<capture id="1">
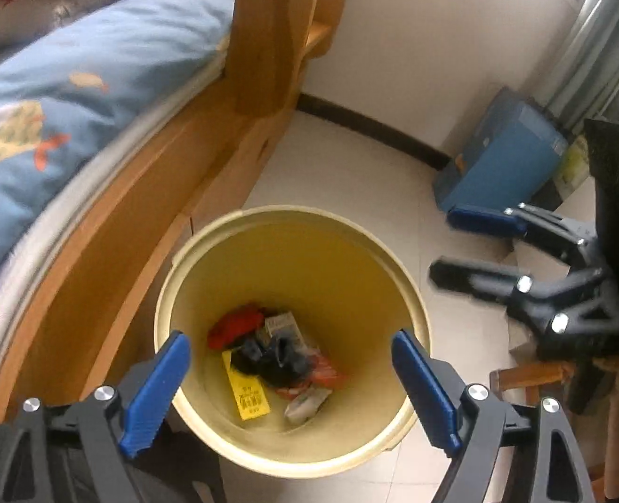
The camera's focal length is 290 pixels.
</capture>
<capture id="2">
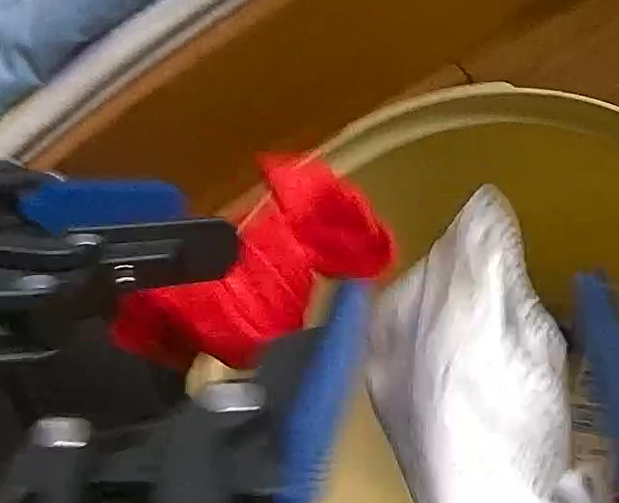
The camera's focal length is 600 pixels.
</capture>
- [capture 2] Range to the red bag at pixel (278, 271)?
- Maybe 20 centimeters.
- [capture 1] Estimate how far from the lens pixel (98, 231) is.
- Approximately 19 centimeters.
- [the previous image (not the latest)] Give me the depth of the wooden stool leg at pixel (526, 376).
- I'd estimate 50 centimeters.
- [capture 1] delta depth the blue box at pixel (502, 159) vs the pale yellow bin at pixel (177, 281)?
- The blue box at pixel (502, 159) is farther by 42 centimeters.
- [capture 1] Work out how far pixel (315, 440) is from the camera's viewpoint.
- That's 32 centimeters.
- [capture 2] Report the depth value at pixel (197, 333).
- Its depth is about 19 centimeters.
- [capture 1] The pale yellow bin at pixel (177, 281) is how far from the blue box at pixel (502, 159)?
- 87 centimeters or so.
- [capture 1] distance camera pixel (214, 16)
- Its depth is about 29 centimeters.
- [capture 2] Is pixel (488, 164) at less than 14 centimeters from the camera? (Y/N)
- N
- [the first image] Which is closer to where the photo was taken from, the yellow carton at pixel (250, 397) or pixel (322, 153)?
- The closer one is the yellow carton at pixel (250, 397).
